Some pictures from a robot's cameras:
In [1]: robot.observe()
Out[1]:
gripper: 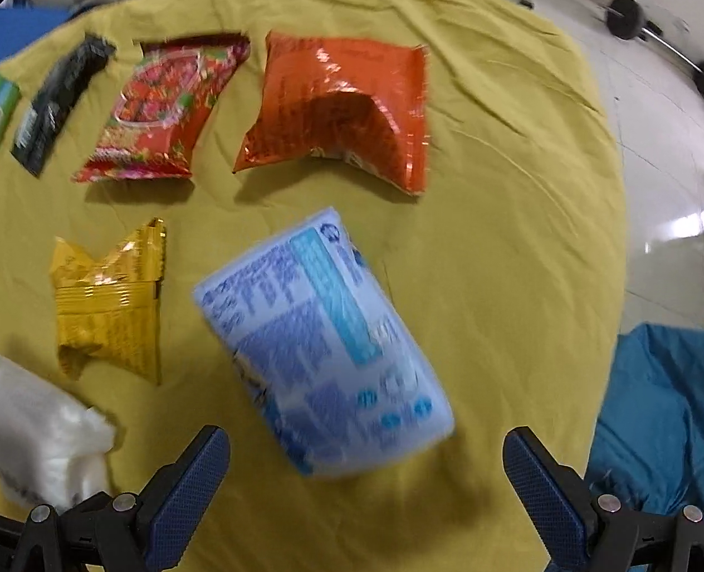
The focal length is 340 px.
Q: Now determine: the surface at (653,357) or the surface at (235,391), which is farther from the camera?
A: the surface at (653,357)
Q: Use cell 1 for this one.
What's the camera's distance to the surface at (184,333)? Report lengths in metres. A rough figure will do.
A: 0.16 m
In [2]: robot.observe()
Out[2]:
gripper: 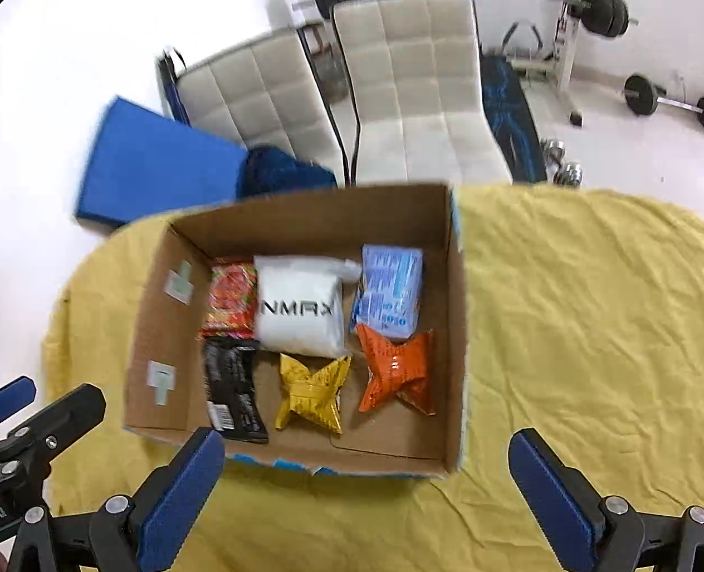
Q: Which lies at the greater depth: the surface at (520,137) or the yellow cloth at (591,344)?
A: the surface at (520,137)
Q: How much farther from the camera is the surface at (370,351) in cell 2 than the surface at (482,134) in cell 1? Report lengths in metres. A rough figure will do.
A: 0.15 m
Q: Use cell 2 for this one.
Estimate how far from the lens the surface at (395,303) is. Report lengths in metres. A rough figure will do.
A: 0.33 m
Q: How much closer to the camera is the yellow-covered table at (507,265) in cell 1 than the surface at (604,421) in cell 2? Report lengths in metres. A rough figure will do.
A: 0.12 m
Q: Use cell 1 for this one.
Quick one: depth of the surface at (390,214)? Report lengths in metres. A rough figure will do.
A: 0.16 m
